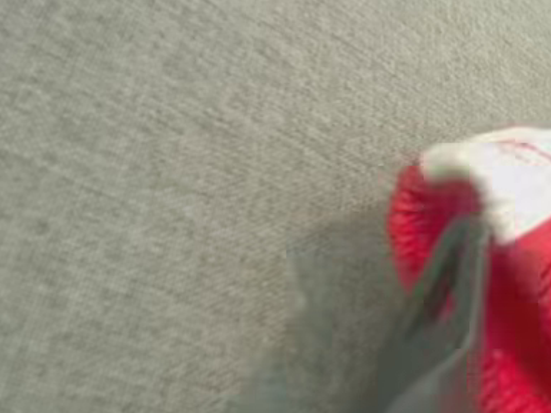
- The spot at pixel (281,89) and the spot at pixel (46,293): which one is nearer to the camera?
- The spot at pixel (46,293)
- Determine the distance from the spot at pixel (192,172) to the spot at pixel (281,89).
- 1.2 in
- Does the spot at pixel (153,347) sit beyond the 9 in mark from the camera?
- No
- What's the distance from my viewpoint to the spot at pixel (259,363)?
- 4.6 in
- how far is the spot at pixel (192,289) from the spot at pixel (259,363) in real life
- 0.6 in
